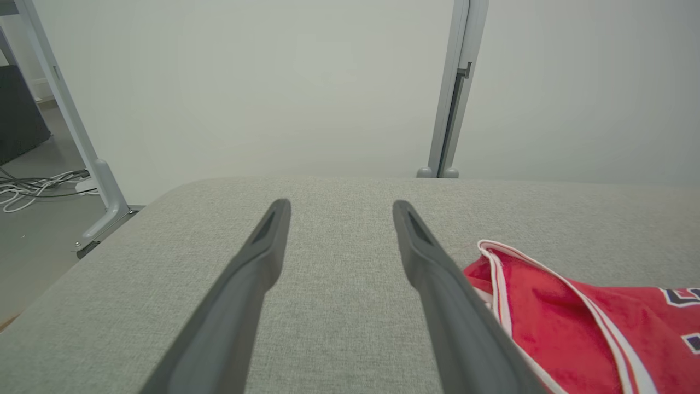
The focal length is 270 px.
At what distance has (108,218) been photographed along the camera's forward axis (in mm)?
887

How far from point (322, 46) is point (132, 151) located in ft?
2.216

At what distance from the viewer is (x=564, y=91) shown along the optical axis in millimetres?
607

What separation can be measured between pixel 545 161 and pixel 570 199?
16.07 inches

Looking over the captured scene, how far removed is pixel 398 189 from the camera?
0.388 meters

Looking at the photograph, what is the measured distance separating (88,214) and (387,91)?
44.81 inches

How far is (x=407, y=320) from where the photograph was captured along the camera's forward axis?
20.5 centimetres

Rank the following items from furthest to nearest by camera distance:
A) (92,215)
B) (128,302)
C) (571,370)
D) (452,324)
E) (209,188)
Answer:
(92,215) > (209,188) > (128,302) > (571,370) > (452,324)

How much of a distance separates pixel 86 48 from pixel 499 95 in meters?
1.047

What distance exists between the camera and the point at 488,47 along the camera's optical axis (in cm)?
58.2

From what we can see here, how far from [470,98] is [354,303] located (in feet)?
1.949

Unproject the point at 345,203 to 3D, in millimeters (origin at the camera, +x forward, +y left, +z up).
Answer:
(357, 5, -24)

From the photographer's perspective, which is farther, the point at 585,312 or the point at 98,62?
the point at 98,62

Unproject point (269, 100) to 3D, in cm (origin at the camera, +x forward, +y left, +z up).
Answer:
(68.9, 20.5, 21.9)

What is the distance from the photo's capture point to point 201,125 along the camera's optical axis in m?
0.742

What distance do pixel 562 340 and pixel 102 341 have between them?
0.338 meters

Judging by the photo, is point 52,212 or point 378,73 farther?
point 52,212

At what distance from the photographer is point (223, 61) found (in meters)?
0.651

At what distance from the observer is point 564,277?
0.744 feet

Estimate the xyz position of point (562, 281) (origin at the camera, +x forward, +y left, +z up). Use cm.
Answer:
(20.5, -16.7, -7.6)

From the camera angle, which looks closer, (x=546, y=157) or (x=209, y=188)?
(x=209, y=188)

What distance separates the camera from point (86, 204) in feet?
3.270

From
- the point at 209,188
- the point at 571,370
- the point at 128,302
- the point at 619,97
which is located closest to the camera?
the point at 571,370
